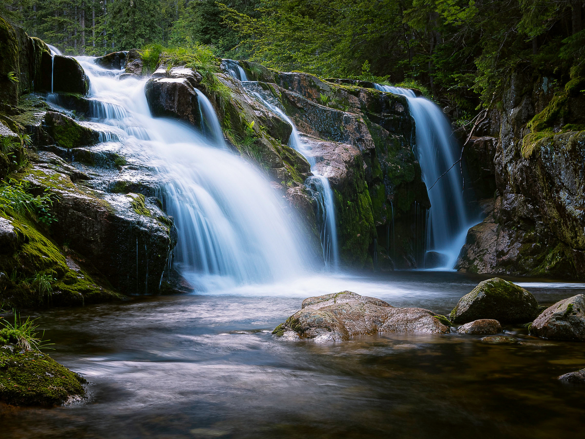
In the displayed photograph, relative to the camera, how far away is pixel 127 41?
27434mm

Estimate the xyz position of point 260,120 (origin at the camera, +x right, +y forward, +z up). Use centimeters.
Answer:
(-91, 1266, 279)

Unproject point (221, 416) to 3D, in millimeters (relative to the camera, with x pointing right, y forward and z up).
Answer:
(-439, 2785, -1219)

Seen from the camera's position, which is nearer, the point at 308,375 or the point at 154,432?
the point at 154,432

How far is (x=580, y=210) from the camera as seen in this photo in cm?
947

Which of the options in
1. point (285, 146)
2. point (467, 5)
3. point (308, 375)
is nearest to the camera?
point (308, 375)

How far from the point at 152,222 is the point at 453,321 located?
483 centimetres

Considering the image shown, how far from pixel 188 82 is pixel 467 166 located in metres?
10.2

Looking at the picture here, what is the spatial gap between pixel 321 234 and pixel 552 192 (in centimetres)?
557

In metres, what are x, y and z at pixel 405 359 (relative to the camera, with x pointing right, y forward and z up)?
(1.05, 4.16, -1.30)

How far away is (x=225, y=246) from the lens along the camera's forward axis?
906cm

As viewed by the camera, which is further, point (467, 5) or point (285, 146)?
point (467, 5)

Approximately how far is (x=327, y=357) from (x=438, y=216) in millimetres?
12658

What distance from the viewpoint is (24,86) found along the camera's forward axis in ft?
31.8

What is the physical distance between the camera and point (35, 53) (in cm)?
1002

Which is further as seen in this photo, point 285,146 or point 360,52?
point 360,52

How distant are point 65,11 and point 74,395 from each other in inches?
1607

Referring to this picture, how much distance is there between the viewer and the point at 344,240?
12749mm

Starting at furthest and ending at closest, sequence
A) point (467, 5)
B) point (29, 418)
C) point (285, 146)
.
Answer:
point (467, 5)
point (285, 146)
point (29, 418)

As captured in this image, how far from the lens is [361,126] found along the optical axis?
49.0 ft

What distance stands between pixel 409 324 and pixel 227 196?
549 centimetres

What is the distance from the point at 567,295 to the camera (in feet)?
26.0

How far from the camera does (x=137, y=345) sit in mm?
4460
